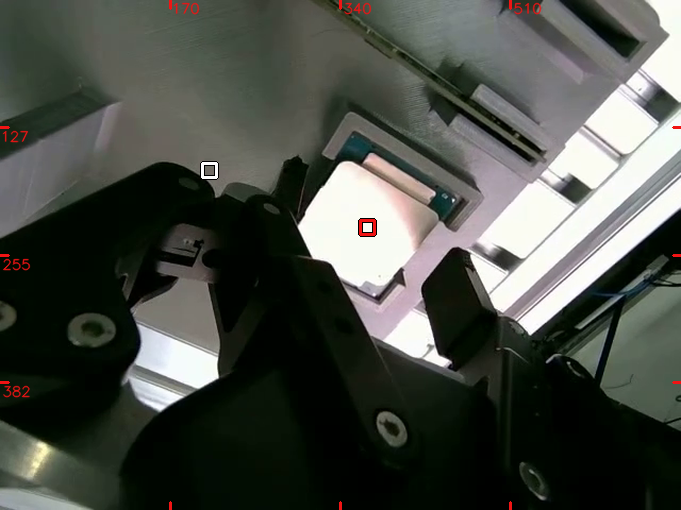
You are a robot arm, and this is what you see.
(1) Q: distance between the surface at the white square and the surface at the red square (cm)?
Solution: Straight-line distance, the surface at the white square to the surface at the red square: 6.3 centimetres.
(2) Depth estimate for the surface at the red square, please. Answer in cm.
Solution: Measured from the camera, the surface at the red square is 15.2 centimetres away.
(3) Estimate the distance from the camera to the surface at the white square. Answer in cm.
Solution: The camera is separated from the surface at the white square by 15.6 centimetres.
